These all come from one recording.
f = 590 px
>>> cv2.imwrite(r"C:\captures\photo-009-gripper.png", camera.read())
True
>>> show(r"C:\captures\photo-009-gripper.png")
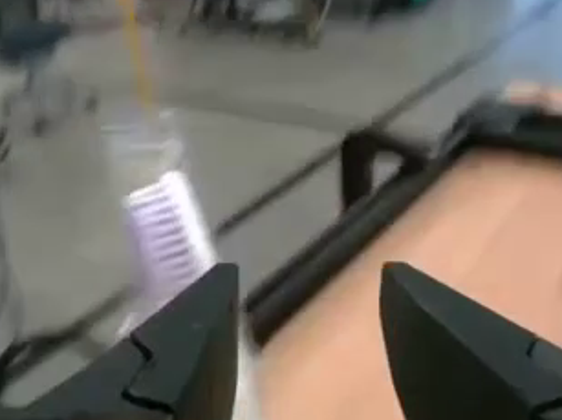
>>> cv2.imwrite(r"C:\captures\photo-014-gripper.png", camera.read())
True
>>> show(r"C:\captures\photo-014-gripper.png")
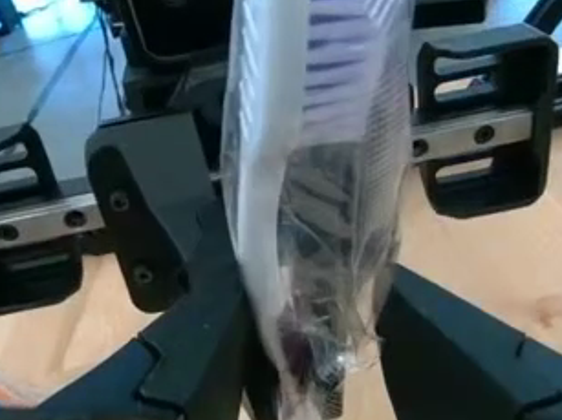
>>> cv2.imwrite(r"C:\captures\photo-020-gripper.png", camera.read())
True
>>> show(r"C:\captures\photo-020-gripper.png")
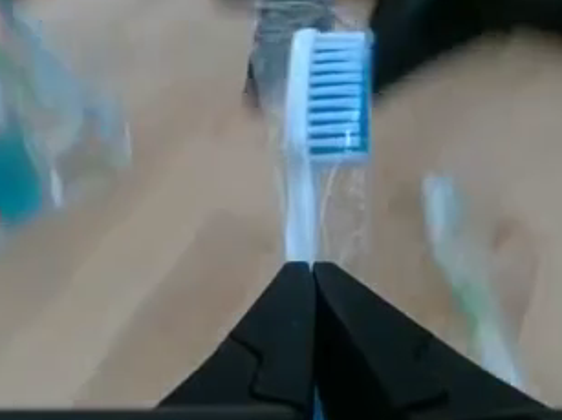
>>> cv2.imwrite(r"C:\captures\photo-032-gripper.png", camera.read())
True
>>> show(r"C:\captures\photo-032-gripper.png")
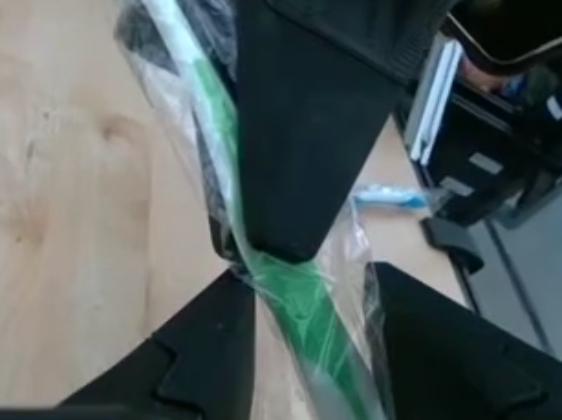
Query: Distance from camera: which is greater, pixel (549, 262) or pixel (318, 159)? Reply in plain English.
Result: Pixel (549, 262) is farther.
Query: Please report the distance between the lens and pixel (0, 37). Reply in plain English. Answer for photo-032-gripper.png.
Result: About 0.30 meters.
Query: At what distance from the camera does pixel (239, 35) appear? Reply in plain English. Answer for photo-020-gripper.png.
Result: Looks like 0.48 meters.
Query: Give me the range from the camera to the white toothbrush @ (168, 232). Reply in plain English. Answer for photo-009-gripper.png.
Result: Close to 0.13 meters.
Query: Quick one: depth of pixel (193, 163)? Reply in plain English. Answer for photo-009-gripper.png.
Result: That's 2.62 meters.
